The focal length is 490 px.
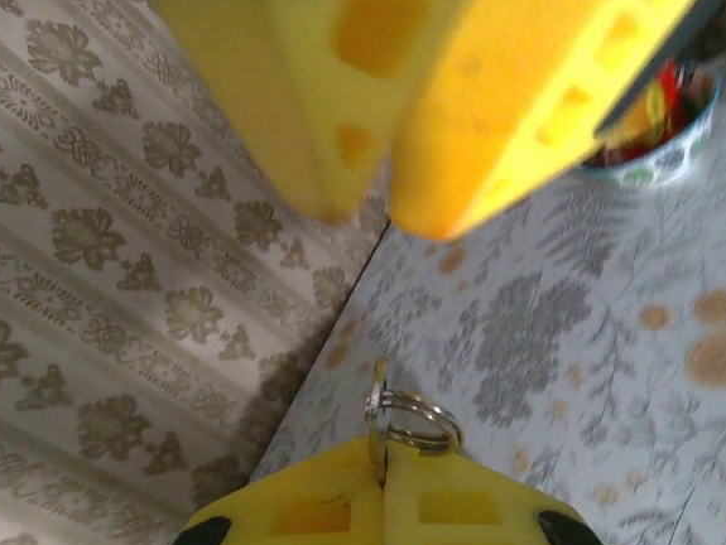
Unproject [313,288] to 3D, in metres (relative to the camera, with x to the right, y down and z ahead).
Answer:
(-0.067, 0.022, 0.672)

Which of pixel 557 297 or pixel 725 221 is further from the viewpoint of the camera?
pixel 557 297

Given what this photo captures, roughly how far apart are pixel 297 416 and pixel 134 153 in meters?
0.35

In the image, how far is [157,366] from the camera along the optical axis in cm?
53.3

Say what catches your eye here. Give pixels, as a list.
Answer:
- thin key (380, 405)

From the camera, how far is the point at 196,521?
6.5 centimetres

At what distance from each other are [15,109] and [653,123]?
589mm

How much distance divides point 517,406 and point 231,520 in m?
0.34

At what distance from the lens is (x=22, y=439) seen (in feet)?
1.49

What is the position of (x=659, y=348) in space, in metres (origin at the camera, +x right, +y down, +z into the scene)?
(0.199, 0.051, 0.321)

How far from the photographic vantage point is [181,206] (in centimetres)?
57.6

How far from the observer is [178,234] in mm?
569

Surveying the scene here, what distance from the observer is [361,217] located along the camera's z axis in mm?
742

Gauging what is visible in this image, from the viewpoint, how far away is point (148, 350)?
530mm

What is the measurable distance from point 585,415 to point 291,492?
0.31 m

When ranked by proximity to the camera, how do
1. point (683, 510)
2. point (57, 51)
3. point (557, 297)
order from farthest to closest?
point (57, 51) → point (557, 297) → point (683, 510)

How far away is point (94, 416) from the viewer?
0.49m

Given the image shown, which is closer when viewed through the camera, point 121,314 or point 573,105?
point 573,105
